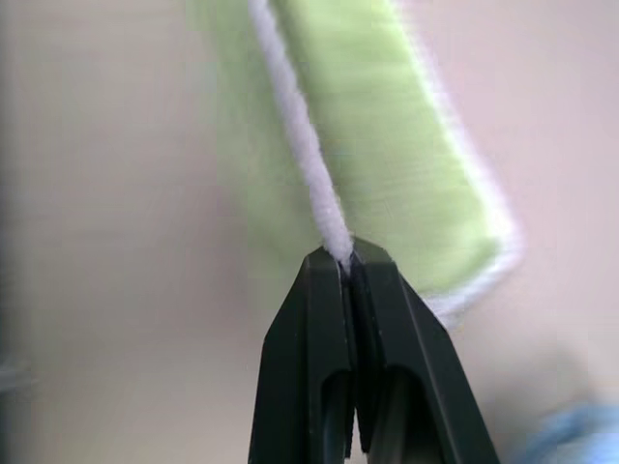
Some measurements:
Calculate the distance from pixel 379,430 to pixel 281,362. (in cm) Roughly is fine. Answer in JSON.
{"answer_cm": 2}
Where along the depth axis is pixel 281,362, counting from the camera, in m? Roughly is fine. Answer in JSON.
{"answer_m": 0.06}
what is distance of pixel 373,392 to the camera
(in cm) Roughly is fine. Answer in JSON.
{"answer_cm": 6}
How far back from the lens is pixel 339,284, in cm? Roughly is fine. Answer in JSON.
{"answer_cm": 7}
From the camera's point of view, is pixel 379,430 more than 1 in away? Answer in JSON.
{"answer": true}
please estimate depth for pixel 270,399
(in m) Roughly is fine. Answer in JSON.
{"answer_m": 0.06}
